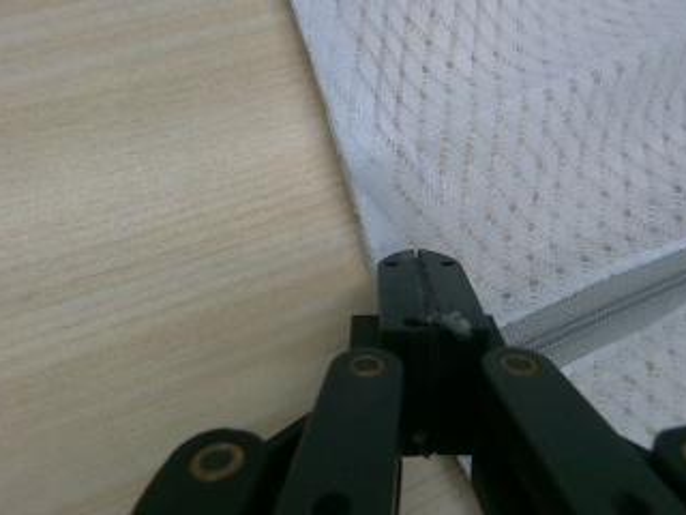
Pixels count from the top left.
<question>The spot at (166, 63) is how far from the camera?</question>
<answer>The spot at (166, 63) lies at roughly 110 millimetres from the camera.</answer>
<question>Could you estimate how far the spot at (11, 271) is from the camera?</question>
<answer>Measured from the camera, the spot at (11, 271) is 101 millimetres away.</answer>
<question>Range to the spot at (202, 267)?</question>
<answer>The distance from the camera to the spot at (202, 267) comes out to 107 millimetres.</answer>
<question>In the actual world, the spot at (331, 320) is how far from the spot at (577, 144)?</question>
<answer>The spot at (331, 320) and the spot at (577, 144) are 84 millimetres apart.</answer>
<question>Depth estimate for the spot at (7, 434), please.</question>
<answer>The spot at (7, 434) has a depth from the camera of 97 millimetres.</answer>
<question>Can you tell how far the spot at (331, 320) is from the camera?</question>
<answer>The spot at (331, 320) is at a depth of 110 millimetres.</answer>
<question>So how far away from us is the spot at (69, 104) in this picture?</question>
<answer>The distance from the camera to the spot at (69, 104) is 106 millimetres.</answer>
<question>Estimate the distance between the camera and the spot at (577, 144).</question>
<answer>In this image, the depth of the spot at (577, 144) is roughly 126 millimetres.</answer>
